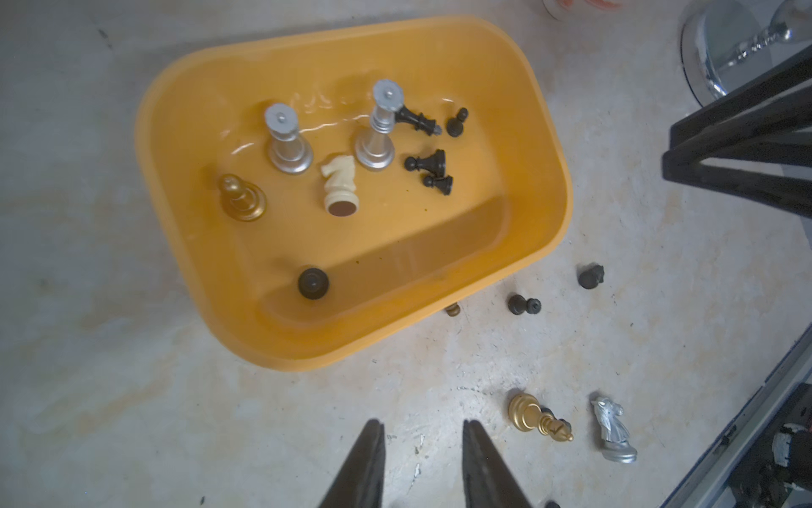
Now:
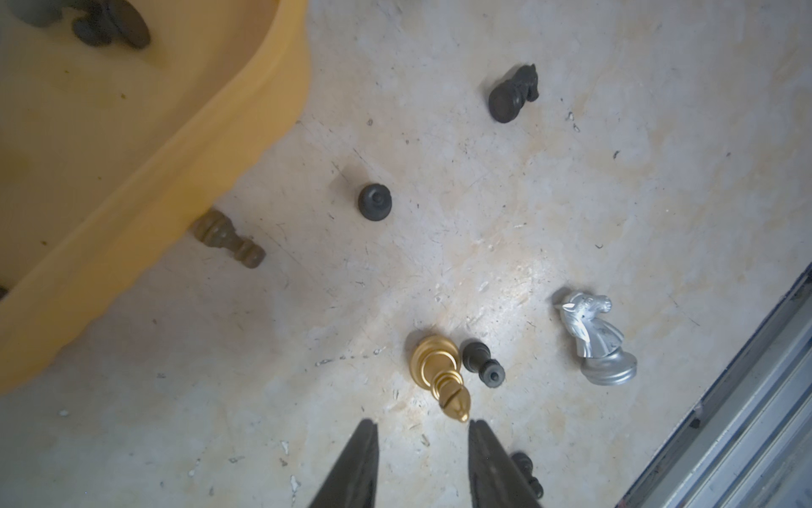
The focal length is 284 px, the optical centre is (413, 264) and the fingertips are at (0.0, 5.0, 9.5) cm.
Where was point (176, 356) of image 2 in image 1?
[387, 351]
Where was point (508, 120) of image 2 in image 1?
[588, 288]
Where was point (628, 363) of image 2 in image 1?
[632, 451]
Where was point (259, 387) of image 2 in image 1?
[422, 391]
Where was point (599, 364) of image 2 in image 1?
[614, 446]
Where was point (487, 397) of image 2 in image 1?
[543, 450]
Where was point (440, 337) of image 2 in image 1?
[531, 396]
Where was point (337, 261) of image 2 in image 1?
[488, 329]
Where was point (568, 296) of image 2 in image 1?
[599, 397]
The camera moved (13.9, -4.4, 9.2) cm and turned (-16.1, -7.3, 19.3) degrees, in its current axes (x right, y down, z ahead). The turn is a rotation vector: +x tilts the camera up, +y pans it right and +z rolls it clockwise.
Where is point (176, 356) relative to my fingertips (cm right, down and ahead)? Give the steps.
In image 1: (387, 351)
Lens distortion: small
Without the rotation = (387, 351) rotated by (16.1, 7.3, -19.3) degrees = (439, 268)
Disparity in x = 439 − 176 = 263 px
Pixels from centre = 439 − 413 = 26 px
Depth = (focal length × move right − pixels from centre × move ahead) ÷ disparity = (284 × 13.9 − 26 × 9.2) ÷ 263 = (3947.6 − 239.2) ÷ 263 = 3708.4 ÷ 263 = 14.1 cm
Right of the camera ≈ -11.8 cm
Down from the camera ≈ 4.2 cm
From the fingertips = (right, down, depth) − fingertips = (-11.8, 4.2, 14.1) − (0.0, 5.0, 9.5) = (-11.8, -0.8, 4.6) cm
Between the fingers? no
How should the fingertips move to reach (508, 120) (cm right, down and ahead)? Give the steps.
In image 1: (588, 288)
Lens distortion: small
Without the rotation = (588, 288) rotated by (16.1, 7.3, -19.3) degrees = (636, 132)
Disparity in x = 636 − 508 = 128 px
Pixels from centre = 636 − 413 = 223 px
Depth = (focal length × move right − pixels from centre × move ahead) ÷ disparity = (284 × 13.9 − 223 × 9.2) ÷ 128 = (3947.6 − 2051.6) ÷ 128 = 1896 ÷ 128 = 14.8 cm
Right of the camera ≈ 5.0 cm
Down from the camera ≈ -7.1 cm
From the fingertips = (right, down, depth) − fingertips = (5.0, -7.1, 14.8) − (0.0, 5.0, 9.5) = (5.0, -12.1, 5.3) cm
Between the fingers? no
